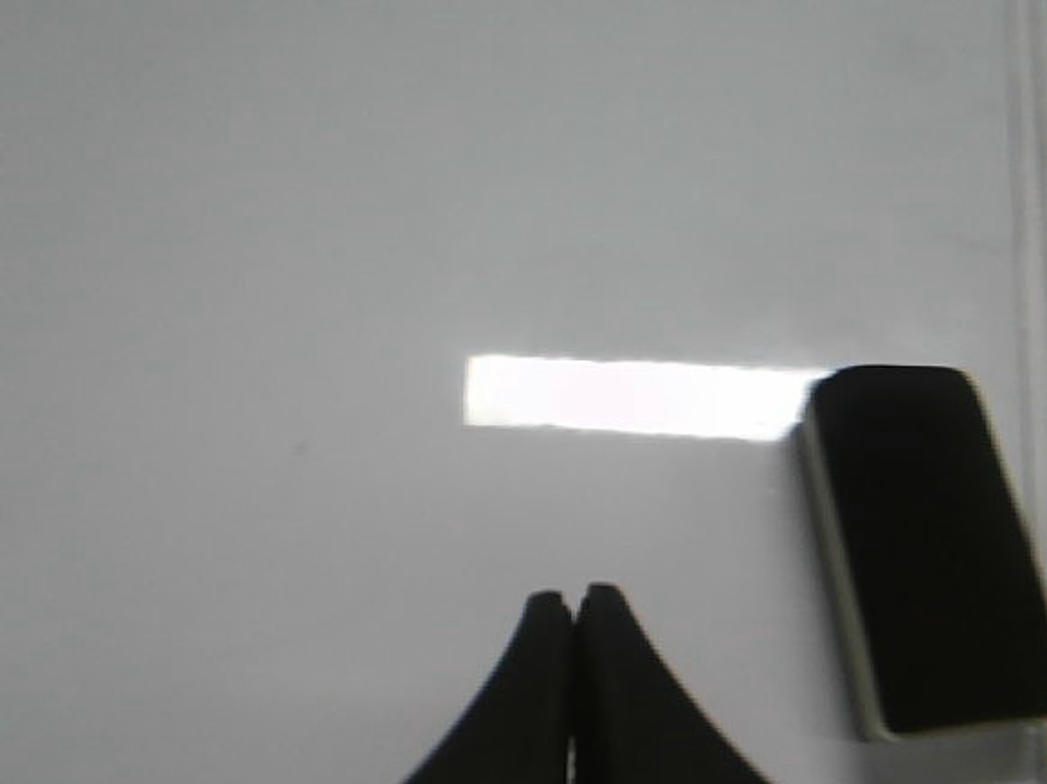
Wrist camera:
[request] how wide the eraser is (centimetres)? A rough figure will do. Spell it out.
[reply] Six centimetres
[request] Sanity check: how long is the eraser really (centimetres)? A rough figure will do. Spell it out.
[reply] Eleven centimetres
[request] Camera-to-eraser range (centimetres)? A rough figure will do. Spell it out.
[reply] Twenty-six centimetres
